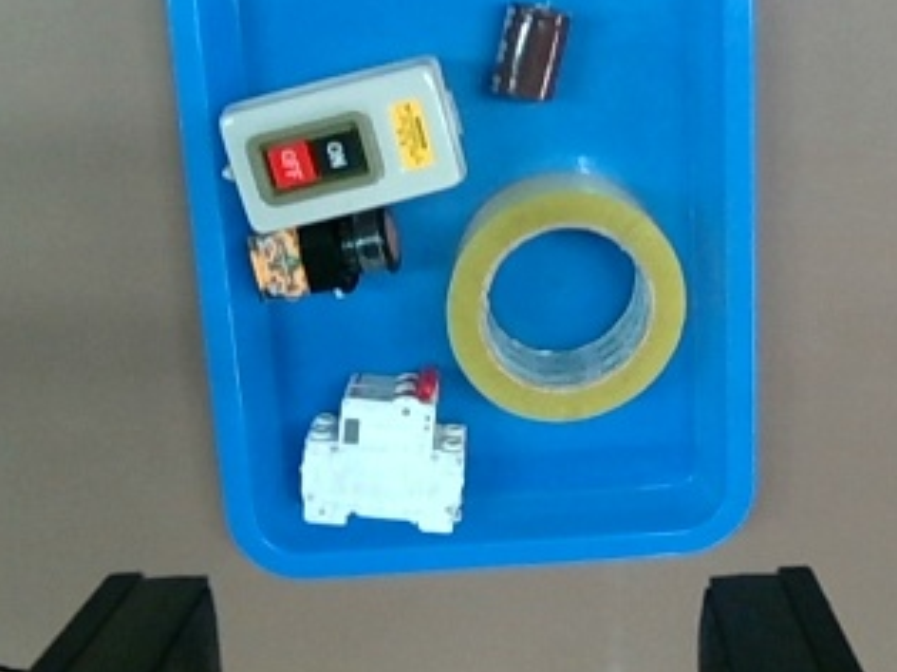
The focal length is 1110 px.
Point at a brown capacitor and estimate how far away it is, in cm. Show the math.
Pixel: (531, 52)
Edge pixels: (520, 98), (541, 6)
Size in the image = sqrt((541 - 520)^2 + (98 - 6)^2) = 94 px
Physical size: about 4.3 cm
Depth = focal length * physical size / size in the image = 1110 * 4.3 / 94 = 50.8 cm
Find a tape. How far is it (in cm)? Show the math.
Pixel: (542, 385)
Edge pixels: (566, 175), (566, 420)
Size in the image = 420 - 175 = 245 px
Physical size: about 11.6 cm
Depth = focal length * physical size / size in the image = 1110 * 11.6 / 245 = 52.6 cm
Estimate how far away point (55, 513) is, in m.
0.571
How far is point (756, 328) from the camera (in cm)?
56.8
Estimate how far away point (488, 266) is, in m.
0.503
